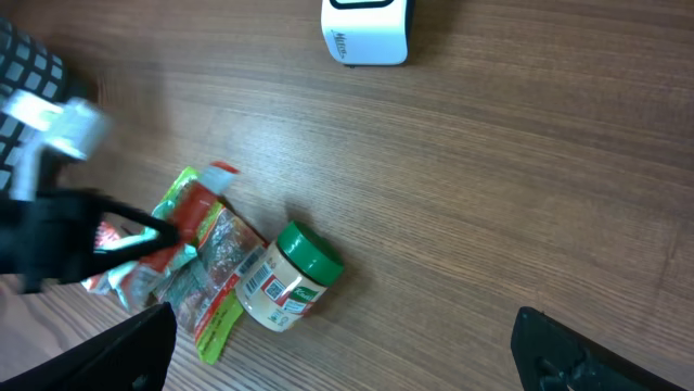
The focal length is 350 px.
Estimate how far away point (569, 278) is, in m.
0.289
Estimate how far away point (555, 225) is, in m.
0.303
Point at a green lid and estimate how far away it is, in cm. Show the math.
Pixel: (311, 254)
Edge pixels: (286, 228), (336, 278)
Apparent span = √((336 - 286)² + (278 - 228)²) = 71 px
True span ≈ 6.2 cm
Depth = focal length × true span / apparent span = 350 × 6.2 / 71 = 30.6 cm
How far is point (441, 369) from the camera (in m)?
0.300
